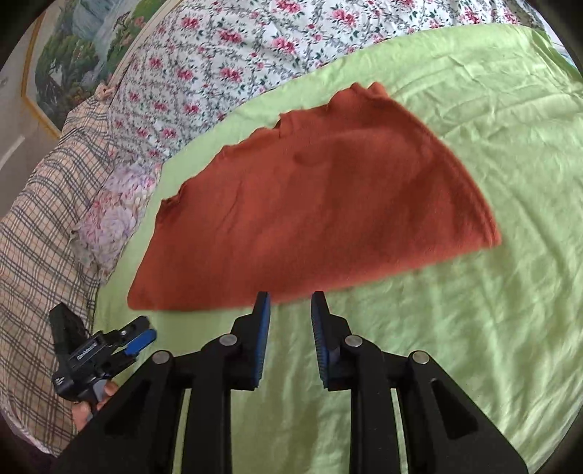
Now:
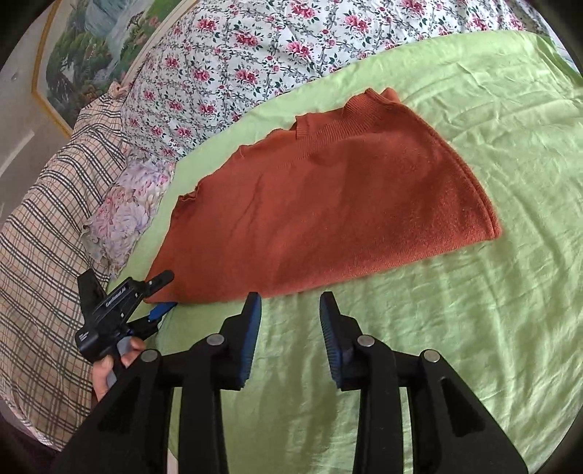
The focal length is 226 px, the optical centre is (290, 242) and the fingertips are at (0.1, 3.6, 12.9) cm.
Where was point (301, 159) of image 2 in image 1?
[285, 158]
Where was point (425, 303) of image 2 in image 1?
[414, 319]
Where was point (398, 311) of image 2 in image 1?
[383, 328]
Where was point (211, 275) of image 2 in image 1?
[197, 282]
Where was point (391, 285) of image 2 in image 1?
[376, 298]
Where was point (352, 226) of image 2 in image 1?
[338, 229]
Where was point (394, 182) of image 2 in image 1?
[382, 182]
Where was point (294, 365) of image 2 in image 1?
[275, 378]
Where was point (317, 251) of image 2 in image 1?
[301, 257]
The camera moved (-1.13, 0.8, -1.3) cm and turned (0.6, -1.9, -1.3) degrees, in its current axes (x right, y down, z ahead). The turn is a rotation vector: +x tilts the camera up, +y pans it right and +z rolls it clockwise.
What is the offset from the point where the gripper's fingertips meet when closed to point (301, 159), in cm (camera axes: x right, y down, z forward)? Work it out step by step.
Match in image 1: (285, 158)
Lens distortion: small
Without the rotation = (285, 158) rotated by (-0.6, 1.9, 1.3) degrees = (294, 161)
Shift in x = 294 - 301 = -7 px, too small to triangulate
Depth ≈ 30.8 cm
Right of the camera ≈ 1.6 cm
Down from the camera ≈ -11.9 cm
Offset = (right, down, depth) - fingertips = (1.6, -11.9, 30.8) - (0.1, 3.6, 12.9) = (1.5, -15.5, 17.9) cm
Would the fingertips close on that exact spot? no
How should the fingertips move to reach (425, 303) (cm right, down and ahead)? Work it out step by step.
Match in image 1: (414, 319)
Lens distortion: too large to triangulate
Depth ≈ 11.6 cm
Right of the camera ≈ 8.2 cm
Down from the camera ≈ 3.7 cm
Offset = (right, down, depth) - fingertips = (8.2, 3.7, 11.6) - (0.1, 3.6, 12.9) = (8.1, 0.1, -1.3) cm
Would the fingertips close on that exact spot? no
